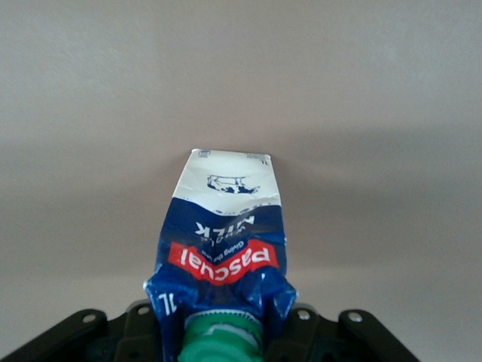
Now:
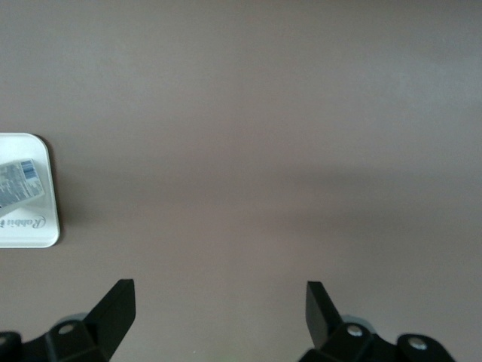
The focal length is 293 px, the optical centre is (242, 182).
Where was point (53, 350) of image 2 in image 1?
on the gripper
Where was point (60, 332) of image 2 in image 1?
on the gripper
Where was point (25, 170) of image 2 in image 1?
out of view
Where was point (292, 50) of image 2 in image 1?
out of view
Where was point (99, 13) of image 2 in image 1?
out of view
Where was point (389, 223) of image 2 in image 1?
[459, 259]
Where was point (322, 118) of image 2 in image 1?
[335, 77]
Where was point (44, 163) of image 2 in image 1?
out of view
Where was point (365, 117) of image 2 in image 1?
[419, 69]
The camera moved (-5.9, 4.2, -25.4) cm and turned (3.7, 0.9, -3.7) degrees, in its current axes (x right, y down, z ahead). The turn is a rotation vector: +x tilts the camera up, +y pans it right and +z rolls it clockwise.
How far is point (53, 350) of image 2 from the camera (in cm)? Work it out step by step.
In image 1: it moves with the camera, so can't triangulate
Depth by eye ≈ 9.6 cm
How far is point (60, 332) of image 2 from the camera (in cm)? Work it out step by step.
In image 1: it moves with the camera, so can't triangulate
Depth by eye ≈ 10.3 cm
